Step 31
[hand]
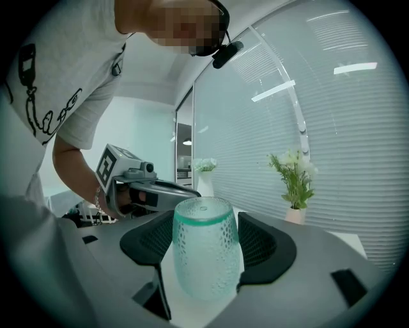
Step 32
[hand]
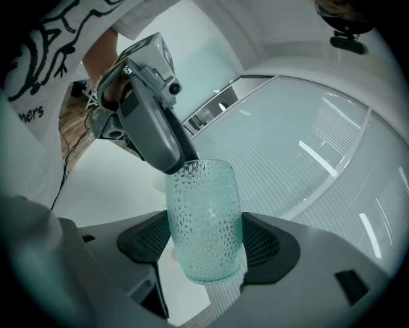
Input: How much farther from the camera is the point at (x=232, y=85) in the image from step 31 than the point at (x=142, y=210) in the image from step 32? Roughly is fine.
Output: 285 millimetres.
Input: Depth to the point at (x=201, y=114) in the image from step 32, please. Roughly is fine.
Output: 1861 millimetres.
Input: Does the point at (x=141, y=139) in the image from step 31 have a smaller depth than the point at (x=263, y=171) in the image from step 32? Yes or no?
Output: No.
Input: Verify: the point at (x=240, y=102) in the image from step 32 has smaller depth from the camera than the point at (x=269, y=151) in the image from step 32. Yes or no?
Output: No.
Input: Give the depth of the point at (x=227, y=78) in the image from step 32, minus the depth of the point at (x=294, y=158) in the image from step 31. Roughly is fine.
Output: 1279 millimetres.
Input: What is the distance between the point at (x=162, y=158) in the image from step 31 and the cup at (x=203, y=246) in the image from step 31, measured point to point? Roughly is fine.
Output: 2100 millimetres.
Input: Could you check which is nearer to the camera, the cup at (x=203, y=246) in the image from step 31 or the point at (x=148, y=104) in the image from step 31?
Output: The cup at (x=203, y=246) in the image from step 31.
